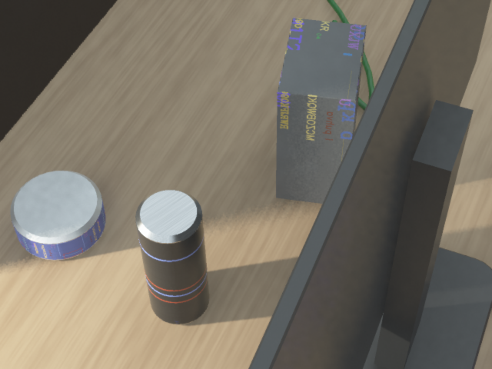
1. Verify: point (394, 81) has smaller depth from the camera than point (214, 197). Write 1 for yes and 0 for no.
1
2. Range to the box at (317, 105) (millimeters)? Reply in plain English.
In this image, the depth of the box at (317, 105) is roughly 821 millimeters.
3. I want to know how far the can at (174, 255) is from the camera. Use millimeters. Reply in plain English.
From where the picture was taken, the can at (174, 255) is about 759 millimeters away.
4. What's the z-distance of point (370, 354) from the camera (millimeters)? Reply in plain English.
The range from the camera to point (370, 354) is 816 millimeters.
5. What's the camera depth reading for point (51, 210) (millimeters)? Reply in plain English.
Point (51, 210) is at a depth of 885 millimeters.
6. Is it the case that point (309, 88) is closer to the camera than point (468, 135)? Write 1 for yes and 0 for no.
1
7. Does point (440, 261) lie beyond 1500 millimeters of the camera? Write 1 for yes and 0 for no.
0
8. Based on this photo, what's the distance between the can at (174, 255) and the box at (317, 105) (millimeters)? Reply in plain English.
Between the can at (174, 255) and the box at (317, 105), the distance is 181 millimeters.
